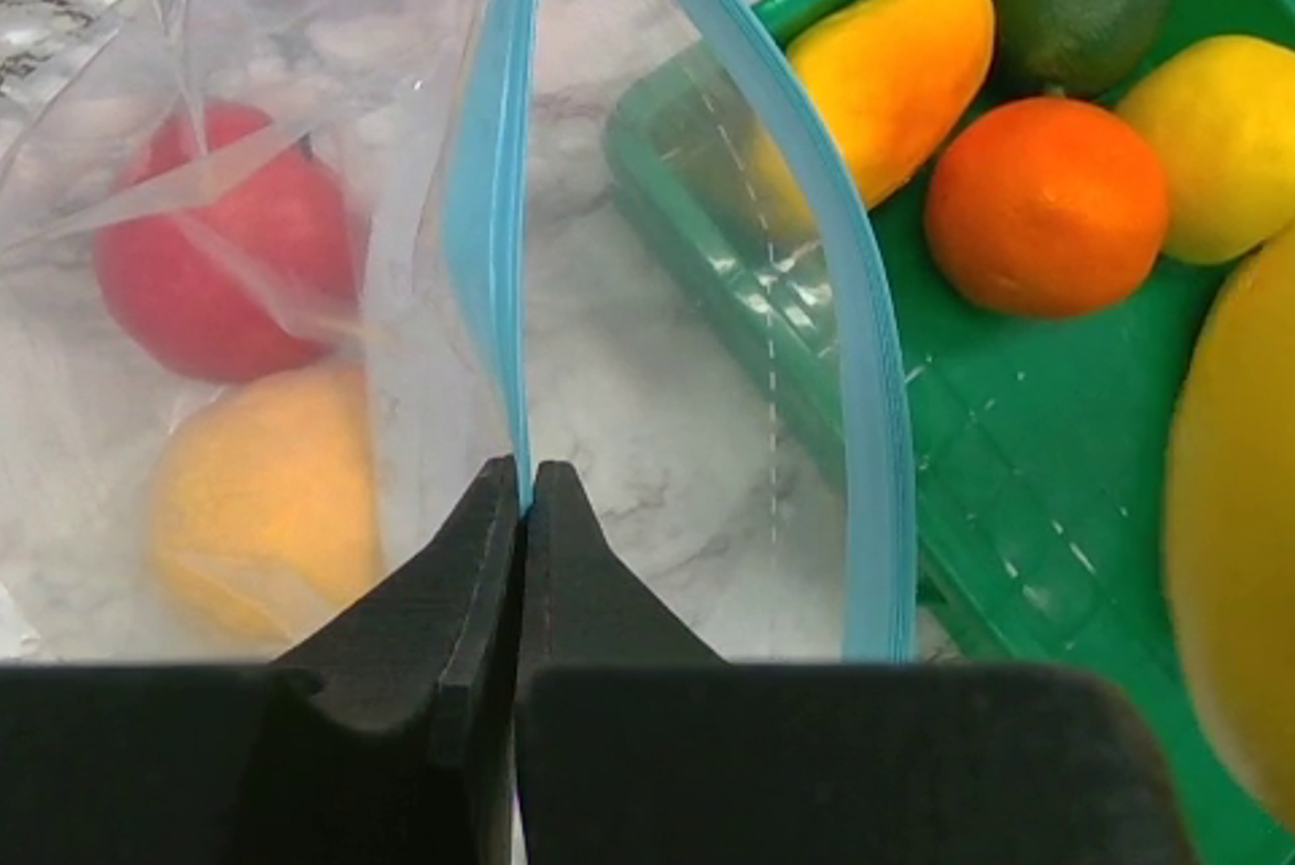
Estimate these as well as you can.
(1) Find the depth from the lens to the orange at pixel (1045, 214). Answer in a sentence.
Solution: In camera coordinates, the orange at pixel (1045, 214) has a depth of 32.4 cm.
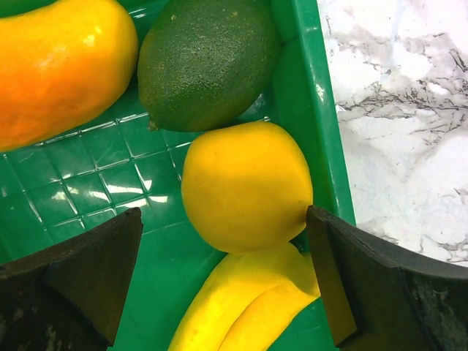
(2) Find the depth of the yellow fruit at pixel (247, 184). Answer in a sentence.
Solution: In camera coordinates, the yellow fruit at pixel (247, 184) has a depth of 13.9 cm.
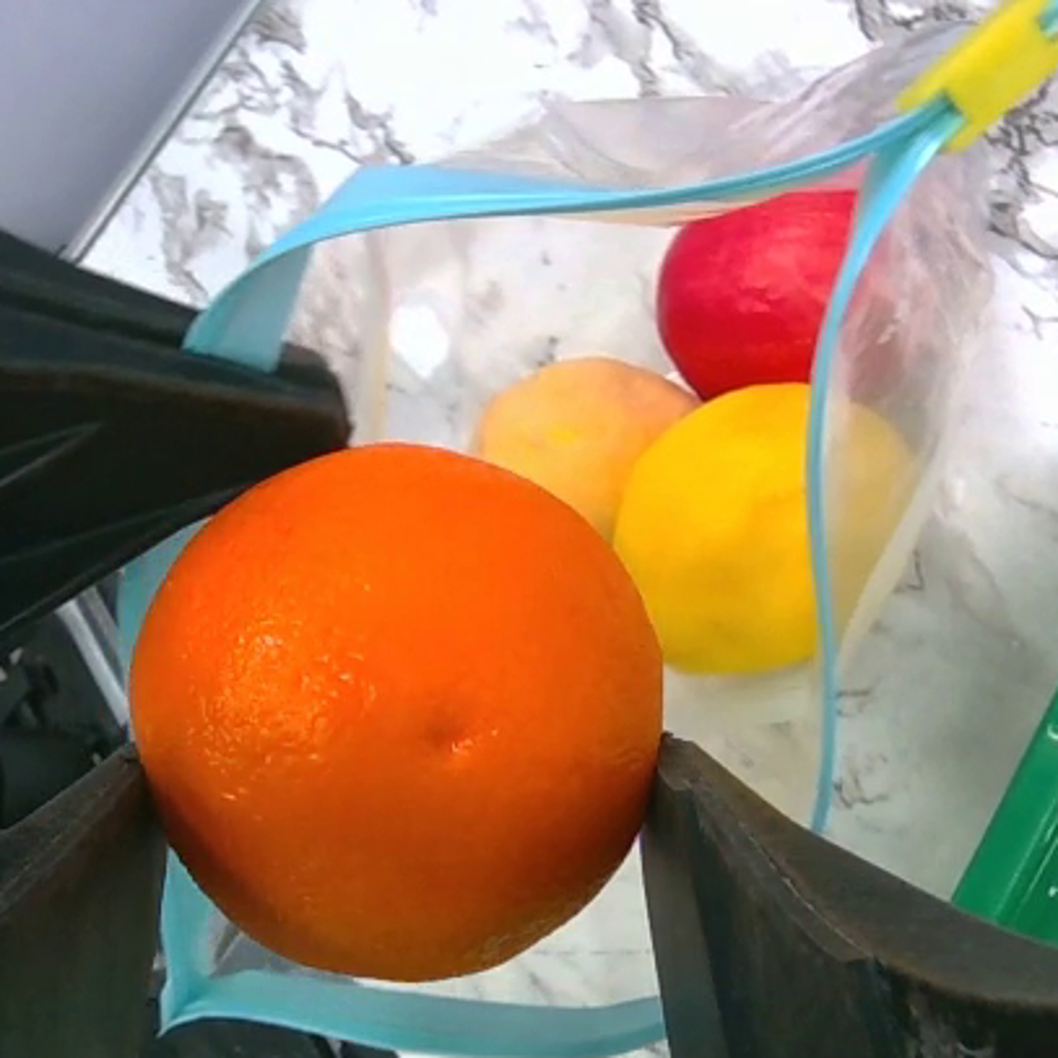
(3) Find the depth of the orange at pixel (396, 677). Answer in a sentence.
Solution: In camera coordinates, the orange at pixel (396, 677) has a depth of 11.5 cm.
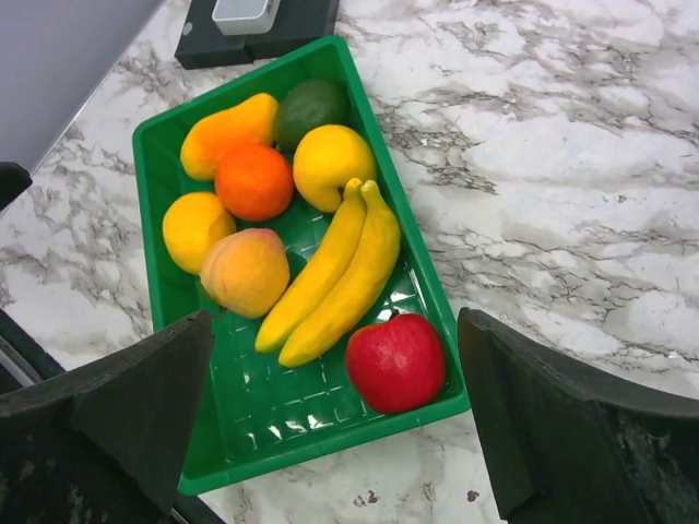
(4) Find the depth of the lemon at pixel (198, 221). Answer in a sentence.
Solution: In camera coordinates, the lemon at pixel (198, 221) has a depth of 39.9 cm.
